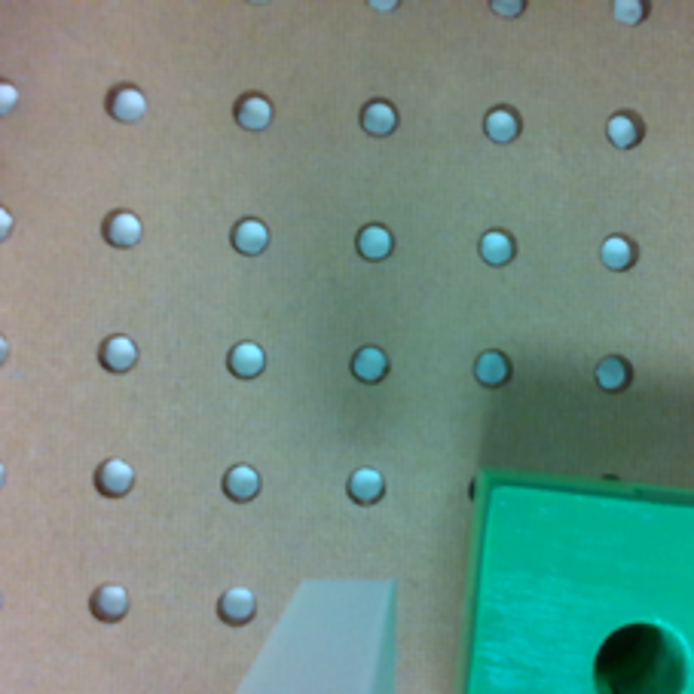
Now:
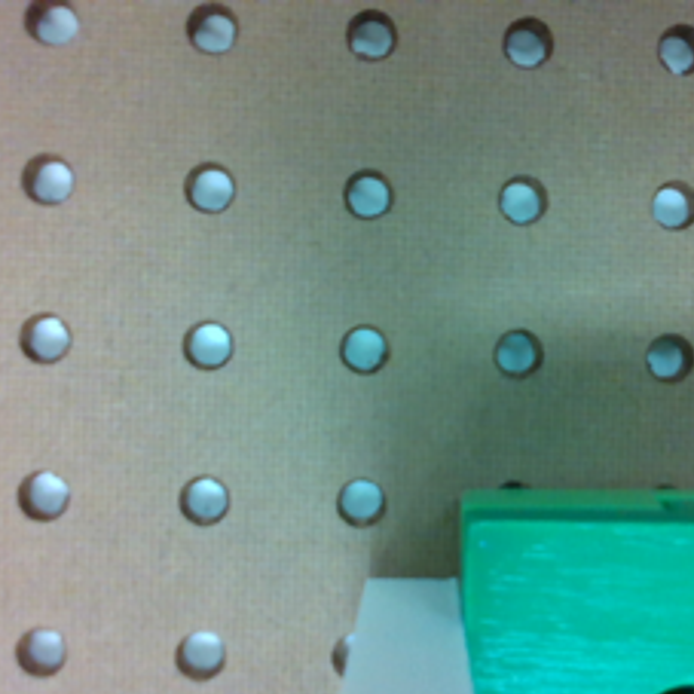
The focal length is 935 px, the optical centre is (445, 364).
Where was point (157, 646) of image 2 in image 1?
[202, 599]
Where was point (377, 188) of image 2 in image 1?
[382, 236]
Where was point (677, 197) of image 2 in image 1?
[620, 245]
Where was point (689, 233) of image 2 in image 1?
[629, 275]
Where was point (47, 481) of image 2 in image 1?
[116, 466]
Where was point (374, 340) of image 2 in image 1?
[378, 357]
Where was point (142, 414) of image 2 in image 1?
[193, 414]
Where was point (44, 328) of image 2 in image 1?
[116, 345]
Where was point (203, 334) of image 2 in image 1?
[242, 351]
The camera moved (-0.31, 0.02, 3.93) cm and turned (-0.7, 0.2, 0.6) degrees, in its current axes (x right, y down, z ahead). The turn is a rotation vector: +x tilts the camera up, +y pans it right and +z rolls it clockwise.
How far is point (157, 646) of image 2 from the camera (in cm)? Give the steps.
Same point in image 1: (202, 599)
Lens distortion: small
Corrected for the turn = (202, 599) rotated by (0.7, -0.2, -0.6) degrees = (202, 590)
Parallax in y = 590 - 646 = -56 px
Pixels from centre = 590 - 364 = 226 px
Depth = (focal length * move down - pixels from centre * move ahead) / parallax = (935 * 0.02 - 226 * 3.93) / (-56) = (18.7 - 888.18) / (-56) = -869.48 / (-56) = 15.5 cm
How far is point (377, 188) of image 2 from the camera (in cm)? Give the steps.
Same point in image 1: (382, 236)
Lens distortion: small
Corrected for the turn = (382, 236) rotated by (0.7, -0.2, -0.6) degrees = (377, 225)
Parallax in y = 225 - 188 = 37 px
Pixels from centre = 225 - 364 = -139 px
Depth = (focal length * move down - pixels from centre * move ahead) / parallax = (935 * 0.02 - (-139) * 3.93) / 37 = (18.7 - (-546.27)) / 37 = 564.97 / 37 = 15.3 cm
